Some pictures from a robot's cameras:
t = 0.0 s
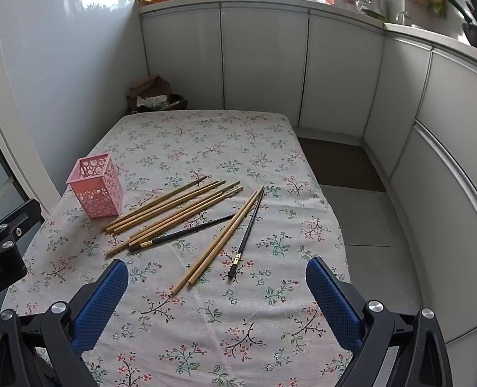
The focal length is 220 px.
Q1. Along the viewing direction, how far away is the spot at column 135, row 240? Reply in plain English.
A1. That's 32.7 cm.

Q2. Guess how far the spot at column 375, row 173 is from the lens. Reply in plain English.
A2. It's 100.4 cm away.

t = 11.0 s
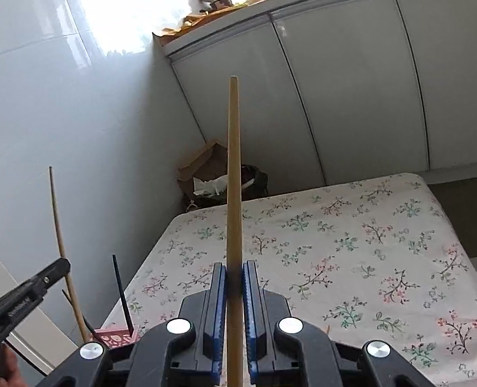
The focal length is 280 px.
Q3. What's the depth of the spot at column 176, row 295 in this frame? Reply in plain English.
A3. 45.3 cm from the camera.

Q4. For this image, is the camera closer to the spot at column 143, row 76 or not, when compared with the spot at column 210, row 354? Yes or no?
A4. No

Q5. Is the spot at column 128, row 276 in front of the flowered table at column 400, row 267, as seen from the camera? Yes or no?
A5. No

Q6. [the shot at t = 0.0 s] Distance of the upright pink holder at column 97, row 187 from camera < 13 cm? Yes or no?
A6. No

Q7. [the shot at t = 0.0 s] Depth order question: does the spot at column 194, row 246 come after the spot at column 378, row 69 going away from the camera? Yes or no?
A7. No

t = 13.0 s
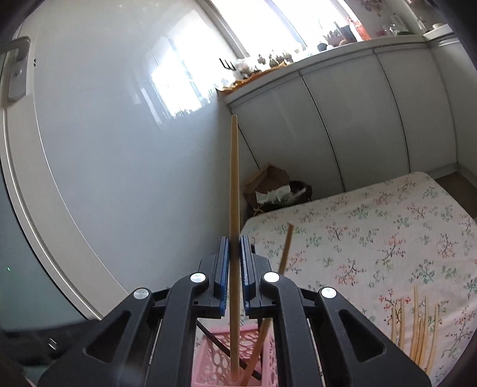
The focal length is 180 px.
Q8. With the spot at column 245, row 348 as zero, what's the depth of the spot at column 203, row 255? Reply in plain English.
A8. By about 37.0 cm.

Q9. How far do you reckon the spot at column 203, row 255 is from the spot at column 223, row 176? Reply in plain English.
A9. Just about 31.1 cm.

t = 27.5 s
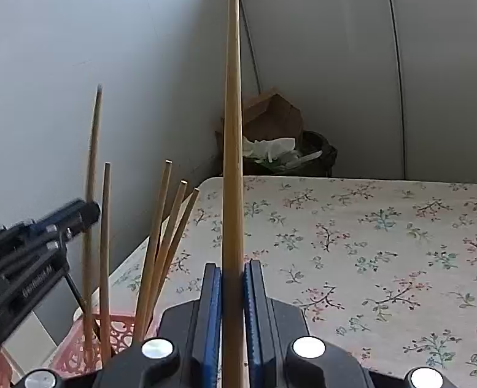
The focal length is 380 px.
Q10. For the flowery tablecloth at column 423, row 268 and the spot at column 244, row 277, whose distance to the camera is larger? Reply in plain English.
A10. The flowery tablecloth at column 423, row 268 is more distant.

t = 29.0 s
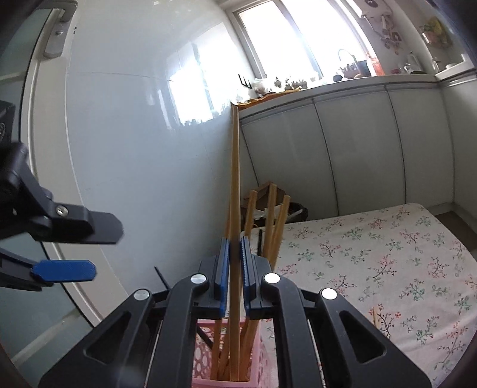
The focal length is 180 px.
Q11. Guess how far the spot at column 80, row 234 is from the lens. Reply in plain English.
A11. Close to 6.4 cm.

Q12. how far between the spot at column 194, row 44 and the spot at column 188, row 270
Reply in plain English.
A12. Looks like 98.3 cm.

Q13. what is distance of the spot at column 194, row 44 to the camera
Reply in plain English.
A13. I'd estimate 65.8 cm.

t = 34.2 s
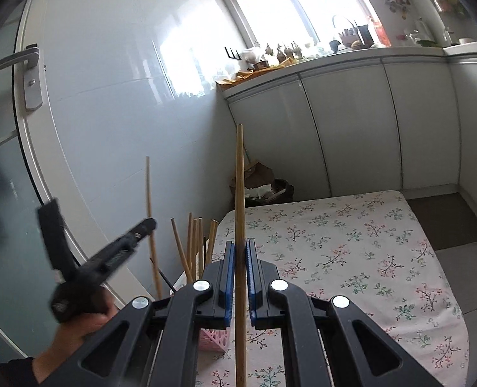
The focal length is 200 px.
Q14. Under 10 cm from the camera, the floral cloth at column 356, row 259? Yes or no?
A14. No

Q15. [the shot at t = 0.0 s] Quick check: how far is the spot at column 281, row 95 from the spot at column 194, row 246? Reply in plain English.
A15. Looks like 93.6 cm.

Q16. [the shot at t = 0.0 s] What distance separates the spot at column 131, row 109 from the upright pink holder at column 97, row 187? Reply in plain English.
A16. 70.8 cm or so.

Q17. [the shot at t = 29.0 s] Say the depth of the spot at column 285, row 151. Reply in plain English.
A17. The camera is 85.9 cm from the spot at column 285, row 151.

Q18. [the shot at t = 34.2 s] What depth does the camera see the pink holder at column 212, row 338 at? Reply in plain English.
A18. Maybe 23.4 cm.

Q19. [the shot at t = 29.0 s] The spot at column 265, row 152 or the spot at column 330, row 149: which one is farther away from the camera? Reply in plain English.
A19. It's the spot at column 265, row 152.

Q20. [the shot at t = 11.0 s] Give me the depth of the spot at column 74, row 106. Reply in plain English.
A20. Approximately 57.7 cm.

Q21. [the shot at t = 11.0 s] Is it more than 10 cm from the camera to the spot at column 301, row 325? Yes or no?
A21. No

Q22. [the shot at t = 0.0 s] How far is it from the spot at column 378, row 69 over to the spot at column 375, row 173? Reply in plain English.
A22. approx 55.2 cm

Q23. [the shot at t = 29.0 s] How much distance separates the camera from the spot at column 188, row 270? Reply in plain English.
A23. Maybe 49.1 cm.

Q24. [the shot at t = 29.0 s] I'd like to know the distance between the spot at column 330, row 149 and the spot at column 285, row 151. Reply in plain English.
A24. About 22.5 cm apart.

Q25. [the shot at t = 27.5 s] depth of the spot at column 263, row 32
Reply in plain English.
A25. I'd say 95.1 cm.

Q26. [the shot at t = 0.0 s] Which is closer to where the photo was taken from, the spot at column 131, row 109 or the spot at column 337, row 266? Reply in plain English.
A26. The closer one is the spot at column 337, row 266.

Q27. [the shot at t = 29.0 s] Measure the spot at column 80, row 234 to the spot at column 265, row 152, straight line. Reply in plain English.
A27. 90.9 cm or so.

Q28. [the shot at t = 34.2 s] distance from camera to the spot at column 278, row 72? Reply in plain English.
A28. 76.1 cm or so.

